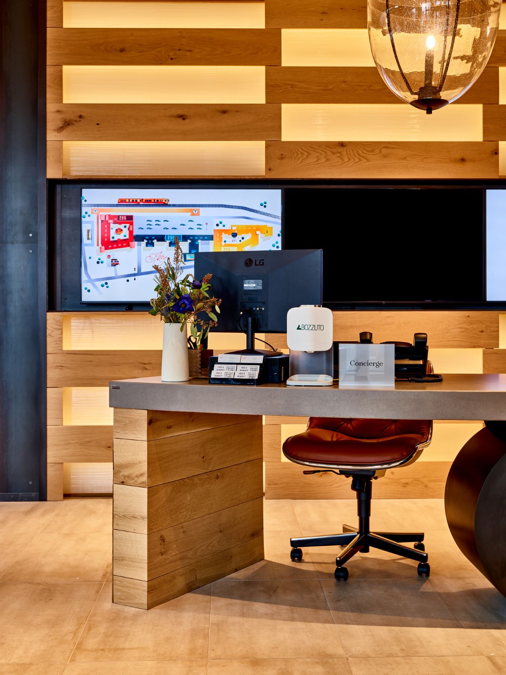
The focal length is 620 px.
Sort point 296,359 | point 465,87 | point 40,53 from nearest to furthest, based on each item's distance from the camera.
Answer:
point 465,87, point 296,359, point 40,53

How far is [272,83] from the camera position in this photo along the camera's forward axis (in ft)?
13.2

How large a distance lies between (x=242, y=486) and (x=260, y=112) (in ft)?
8.00

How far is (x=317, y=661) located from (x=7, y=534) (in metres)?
1.99

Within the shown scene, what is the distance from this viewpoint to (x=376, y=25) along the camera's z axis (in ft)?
6.42

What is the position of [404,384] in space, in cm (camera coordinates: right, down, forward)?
(58, 18, 236)

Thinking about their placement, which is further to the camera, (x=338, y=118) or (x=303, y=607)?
(x=338, y=118)

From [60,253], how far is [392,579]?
2.83 meters

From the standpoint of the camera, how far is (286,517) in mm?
3570

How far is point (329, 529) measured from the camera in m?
3.33

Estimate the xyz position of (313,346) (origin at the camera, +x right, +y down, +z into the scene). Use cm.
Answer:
(23, 3, 235)

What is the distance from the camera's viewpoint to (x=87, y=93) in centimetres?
409

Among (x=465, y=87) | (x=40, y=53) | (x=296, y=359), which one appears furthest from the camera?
(x=40, y=53)

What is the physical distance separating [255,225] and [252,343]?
1.64 meters

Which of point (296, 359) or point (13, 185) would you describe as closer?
point (296, 359)

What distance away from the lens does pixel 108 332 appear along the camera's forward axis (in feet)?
13.5

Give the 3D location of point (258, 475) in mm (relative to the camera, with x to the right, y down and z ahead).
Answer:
(28, 653, 2932)

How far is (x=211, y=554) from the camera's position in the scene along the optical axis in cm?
263

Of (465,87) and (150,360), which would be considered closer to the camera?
(465,87)

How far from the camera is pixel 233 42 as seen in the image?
3994 mm

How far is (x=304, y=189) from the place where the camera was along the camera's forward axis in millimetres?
4055

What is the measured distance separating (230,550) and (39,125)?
9.57 feet

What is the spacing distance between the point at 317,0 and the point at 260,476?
306 centimetres
